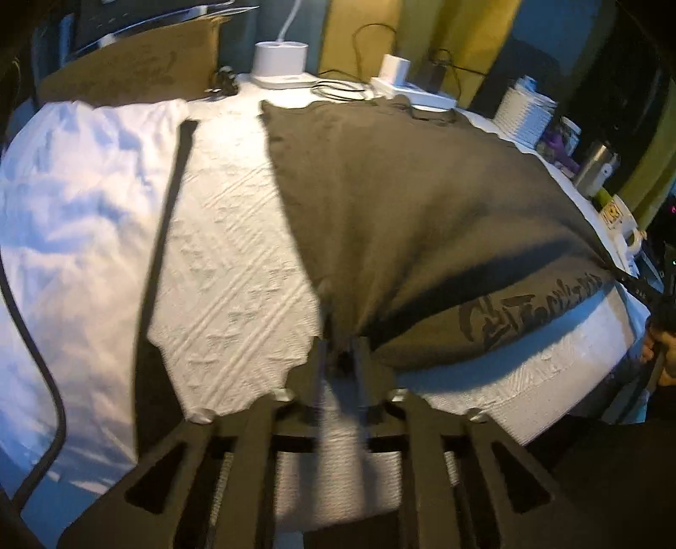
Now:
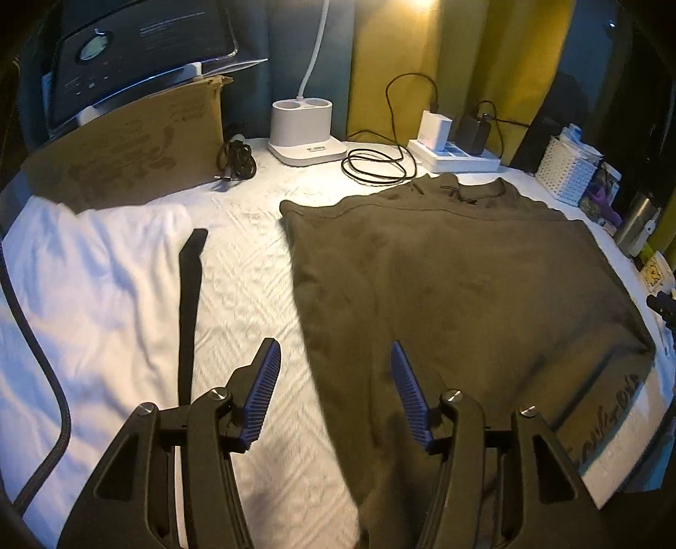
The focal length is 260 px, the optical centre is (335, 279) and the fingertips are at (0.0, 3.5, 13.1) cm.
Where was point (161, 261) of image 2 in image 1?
[163, 128]
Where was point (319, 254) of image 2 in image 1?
[288, 130]
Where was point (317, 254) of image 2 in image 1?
[286, 130]
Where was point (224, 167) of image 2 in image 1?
[214, 86]
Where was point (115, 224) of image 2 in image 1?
[125, 112]
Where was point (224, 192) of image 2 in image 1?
[213, 102]
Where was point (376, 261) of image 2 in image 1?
[335, 142]
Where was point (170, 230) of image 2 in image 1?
[173, 111]
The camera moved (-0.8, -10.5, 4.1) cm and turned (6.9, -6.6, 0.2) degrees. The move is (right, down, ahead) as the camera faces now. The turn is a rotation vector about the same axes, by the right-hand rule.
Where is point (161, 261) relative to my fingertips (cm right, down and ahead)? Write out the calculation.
In image 1: (163, 128)
Lens distortion: too large to triangulate
Estimated depth ≈ 16.5 cm
Right of the camera ≈ -13.2 cm
Down from the camera ≈ -1.4 cm
From the fingertips = (right, down, depth) − fingertips = (-13.2, -1.4, 16.5) − (0.0, 3.5, 13.1) = (-13.2, -4.9, 3.4) cm
If I closed now, would that point be between the fingertips? no
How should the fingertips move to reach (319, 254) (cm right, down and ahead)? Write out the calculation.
In image 1: (288, 130)
Lens distortion: too large to triangulate
Estimated depth ≈ 20.9 cm
Right of the camera = (x − centre x) × depth ÷ focal length = (319 − 335) × 20.9 ÷ 260 = -1.3 cm
Down from the camera = (y − centre y) × depth ÷ focal length = (254 − 279) × 20.9 ÷ 260 = -2.0 cm
From the fingertips = (right, down, depth) − fingertips = (-1.3, -2.0, 20.9) − (0.0, 3.5, 13.1) = (-1.3, -5.5, 7.8) cm
If I closed now, would that point be between the fingertips? no
